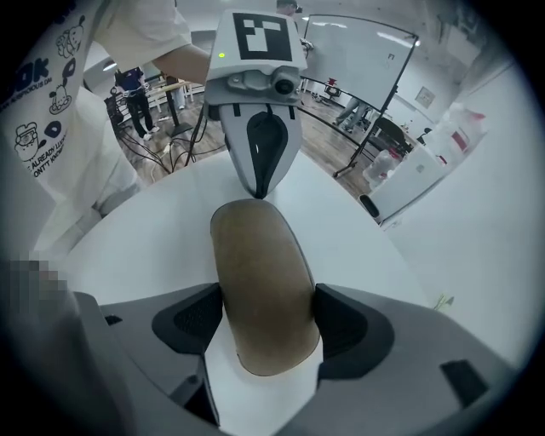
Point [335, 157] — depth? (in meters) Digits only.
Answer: 1.588
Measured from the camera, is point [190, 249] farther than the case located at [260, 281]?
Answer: Yep
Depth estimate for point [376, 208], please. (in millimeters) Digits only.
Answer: 1047
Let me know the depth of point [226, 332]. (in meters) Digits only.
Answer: 0.106
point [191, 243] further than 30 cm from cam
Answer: Nope
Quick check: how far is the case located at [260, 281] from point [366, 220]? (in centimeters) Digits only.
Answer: 21.0
